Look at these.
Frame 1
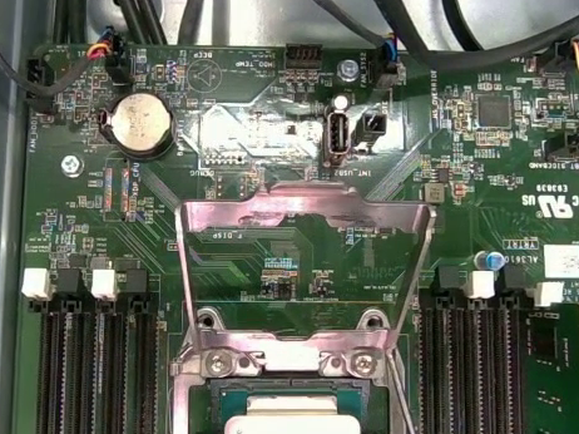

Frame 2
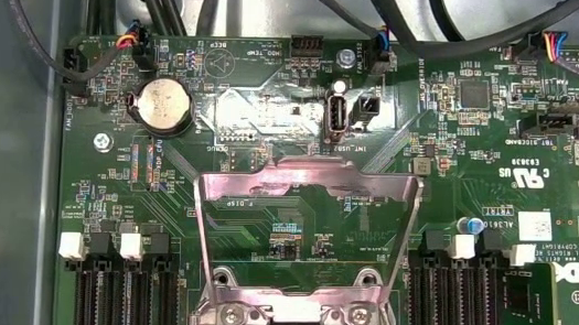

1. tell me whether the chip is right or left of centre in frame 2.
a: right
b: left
a
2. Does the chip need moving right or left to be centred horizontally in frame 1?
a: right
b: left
b
